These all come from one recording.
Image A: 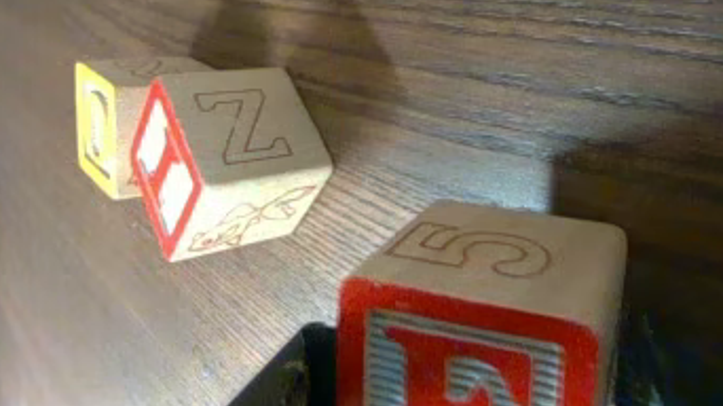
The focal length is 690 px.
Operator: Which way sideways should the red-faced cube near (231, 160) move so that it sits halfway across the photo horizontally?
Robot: Right.
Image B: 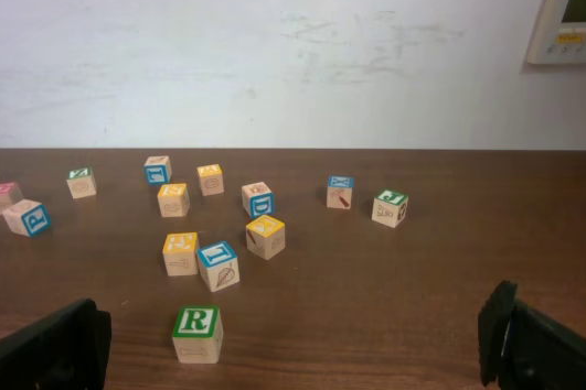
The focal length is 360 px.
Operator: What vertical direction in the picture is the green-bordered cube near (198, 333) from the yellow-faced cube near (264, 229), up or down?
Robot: Down.
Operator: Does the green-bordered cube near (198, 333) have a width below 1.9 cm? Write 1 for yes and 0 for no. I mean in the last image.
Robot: 0
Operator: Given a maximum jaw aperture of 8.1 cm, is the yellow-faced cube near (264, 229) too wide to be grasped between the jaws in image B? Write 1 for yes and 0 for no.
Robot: 0
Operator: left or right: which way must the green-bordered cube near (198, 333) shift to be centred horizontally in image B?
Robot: Right.
